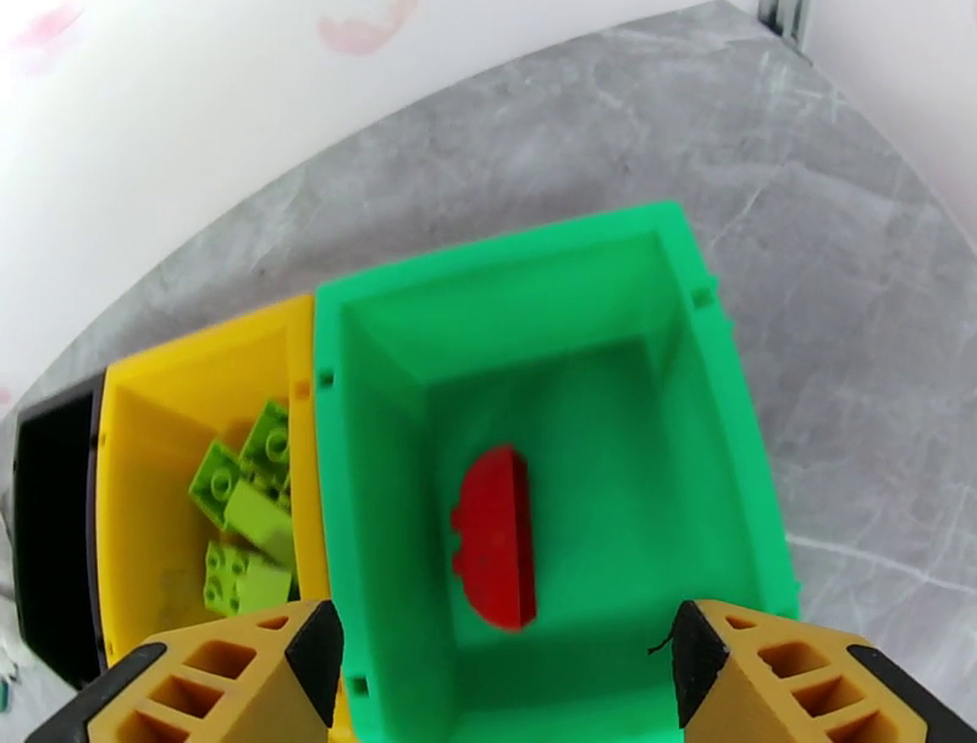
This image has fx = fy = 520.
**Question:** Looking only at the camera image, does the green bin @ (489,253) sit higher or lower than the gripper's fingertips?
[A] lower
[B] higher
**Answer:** B

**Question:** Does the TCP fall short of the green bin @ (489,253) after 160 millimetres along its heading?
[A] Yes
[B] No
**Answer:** B

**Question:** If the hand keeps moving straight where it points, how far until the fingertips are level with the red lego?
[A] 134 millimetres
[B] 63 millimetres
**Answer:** B

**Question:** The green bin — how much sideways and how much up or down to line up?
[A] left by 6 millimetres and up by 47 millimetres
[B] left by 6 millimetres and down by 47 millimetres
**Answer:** A

